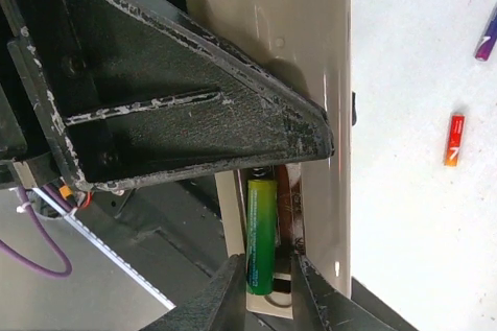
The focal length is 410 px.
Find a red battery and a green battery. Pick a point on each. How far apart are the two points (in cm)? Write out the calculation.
Red battery: at (458, 119), depth ≈ 34.5 cm
Green battery: at (261, 191), depth ≈ 14.0 cm
Offset across the image ≈ 17.8 cm
Depth offset = 34.5 - 14.0 = 20.5 cm
Total distance = √(offset across the image² + depth offset²) = √(17.8² + 20.5²) = 27.1 cm
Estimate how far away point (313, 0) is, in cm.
11.0
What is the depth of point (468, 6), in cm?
32.9
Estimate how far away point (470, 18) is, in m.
0.331
